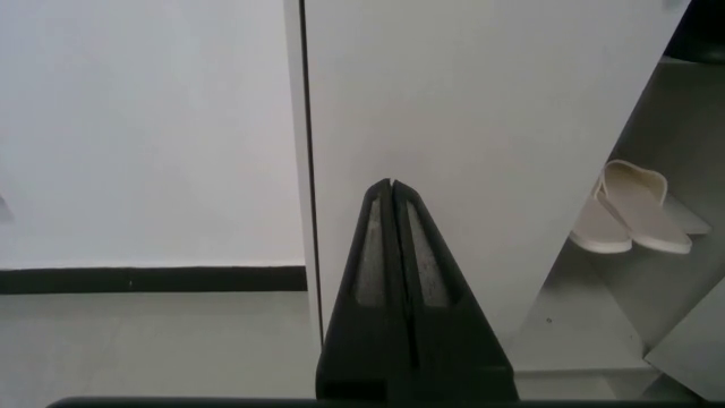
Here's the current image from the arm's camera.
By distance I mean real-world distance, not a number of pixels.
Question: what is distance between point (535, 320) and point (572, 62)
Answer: The direct distance between point (535, 320) and point (572, 62) works out to 16.7 in.

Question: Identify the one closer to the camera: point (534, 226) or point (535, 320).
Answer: The nearer to the camera, of point (534, 226) and point (535, 320), is point (534, 226).

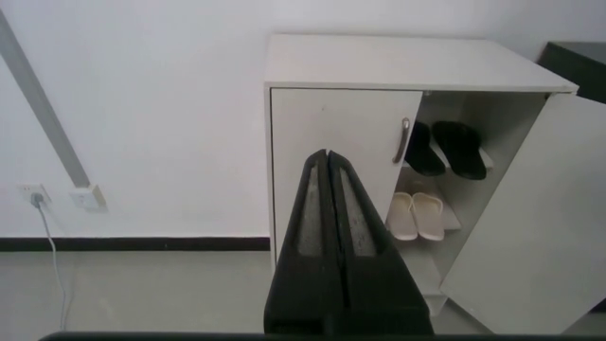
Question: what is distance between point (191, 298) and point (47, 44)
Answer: The direct distance between point (191, 298) and point (47, 44) works out to 28.4 in.

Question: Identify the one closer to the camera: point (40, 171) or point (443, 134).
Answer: The nearer to the camera, of point (40, 171) and point (443, 134), is point (443, 134).

